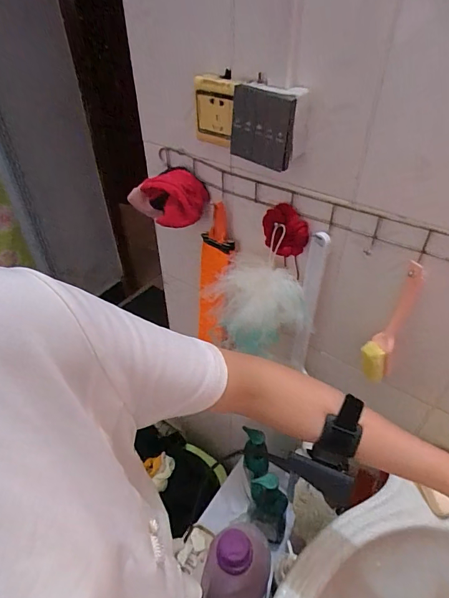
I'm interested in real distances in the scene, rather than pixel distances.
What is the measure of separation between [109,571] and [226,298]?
16.93 inches

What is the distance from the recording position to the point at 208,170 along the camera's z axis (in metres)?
0.633

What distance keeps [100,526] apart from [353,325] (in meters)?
0.498

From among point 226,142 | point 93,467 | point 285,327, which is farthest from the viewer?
point 285,327

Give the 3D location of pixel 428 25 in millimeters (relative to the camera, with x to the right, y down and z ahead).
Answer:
(196, -263, 379)

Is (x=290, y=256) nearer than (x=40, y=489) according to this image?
No

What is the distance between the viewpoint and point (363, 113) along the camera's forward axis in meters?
0.463

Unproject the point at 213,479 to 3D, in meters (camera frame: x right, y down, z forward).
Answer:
(-0.034, 0.559, 1.220)

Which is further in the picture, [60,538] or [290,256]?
[290,256]

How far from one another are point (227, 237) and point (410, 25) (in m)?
0.369

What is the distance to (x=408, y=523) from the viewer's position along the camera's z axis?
574 millimetres

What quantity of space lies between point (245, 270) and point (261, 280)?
37 mm

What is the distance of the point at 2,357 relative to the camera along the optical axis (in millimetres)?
210

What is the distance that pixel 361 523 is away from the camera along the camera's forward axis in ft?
1.885

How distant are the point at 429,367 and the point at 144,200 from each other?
20.70 inches

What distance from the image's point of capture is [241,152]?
0.529 metres

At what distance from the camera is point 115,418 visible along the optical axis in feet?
0.956

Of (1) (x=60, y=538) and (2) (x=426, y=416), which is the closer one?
(1) (x=60, y=538)

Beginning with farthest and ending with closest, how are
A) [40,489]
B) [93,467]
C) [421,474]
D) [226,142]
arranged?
1. [226,142]
2. [421,474]
3. [93,467]
4. [40,489]

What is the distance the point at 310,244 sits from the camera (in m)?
0.575

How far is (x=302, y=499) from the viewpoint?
2.462 feet

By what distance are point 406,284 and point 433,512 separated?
34.8 centimetres

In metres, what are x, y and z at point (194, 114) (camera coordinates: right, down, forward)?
(-0.044, -0.271, 0.579)
